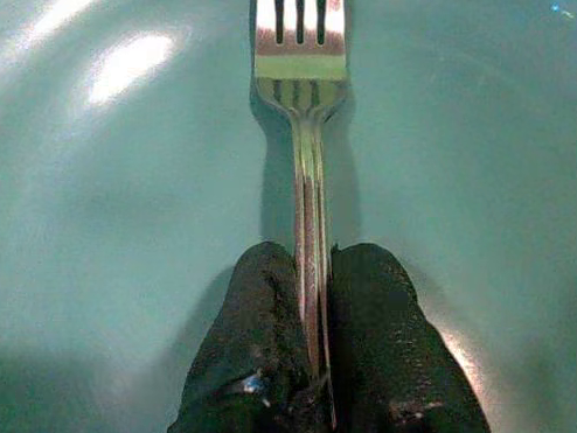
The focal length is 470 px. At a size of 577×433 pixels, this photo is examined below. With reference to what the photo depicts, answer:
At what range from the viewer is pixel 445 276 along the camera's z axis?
4.02 inches

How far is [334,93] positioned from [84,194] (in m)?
0.063

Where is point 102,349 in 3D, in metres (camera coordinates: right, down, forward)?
(-0.039, 0.028, 0.096)

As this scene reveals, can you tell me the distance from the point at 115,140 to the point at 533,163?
97 millimetres

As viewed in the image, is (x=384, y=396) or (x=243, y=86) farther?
(x=243, y=86)

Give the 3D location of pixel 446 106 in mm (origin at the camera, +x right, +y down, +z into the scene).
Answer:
(38, -26, 114)

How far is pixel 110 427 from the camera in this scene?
9.1 cm

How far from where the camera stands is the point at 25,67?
0.360 feet

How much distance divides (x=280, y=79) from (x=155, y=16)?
0.035m

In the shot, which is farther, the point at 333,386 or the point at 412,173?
the point at 412,173

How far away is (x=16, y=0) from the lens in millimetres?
109

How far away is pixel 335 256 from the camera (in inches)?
3.88

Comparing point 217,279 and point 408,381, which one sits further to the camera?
point 217,279

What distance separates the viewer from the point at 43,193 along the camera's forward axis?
0.349ft

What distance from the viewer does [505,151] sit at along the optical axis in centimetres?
11.0

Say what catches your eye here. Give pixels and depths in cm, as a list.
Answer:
- fork (300, 61): 11.6 cm
- plate (80, 189): 10.7 cm

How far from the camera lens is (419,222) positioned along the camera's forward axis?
0.106m

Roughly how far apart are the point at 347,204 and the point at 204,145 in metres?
0.036
